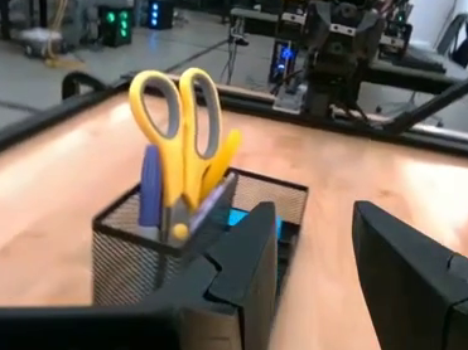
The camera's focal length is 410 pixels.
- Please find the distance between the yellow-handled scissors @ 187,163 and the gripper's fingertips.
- ~17.9cm
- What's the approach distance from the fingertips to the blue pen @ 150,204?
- ~12.8cm
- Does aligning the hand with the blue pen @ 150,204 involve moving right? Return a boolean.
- false
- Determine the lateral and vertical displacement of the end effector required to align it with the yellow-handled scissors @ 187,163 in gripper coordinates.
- left: 6.8cm, down: 5.1cm
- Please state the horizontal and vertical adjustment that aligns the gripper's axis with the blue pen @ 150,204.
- left: 8.6cm, down: 6.6cm
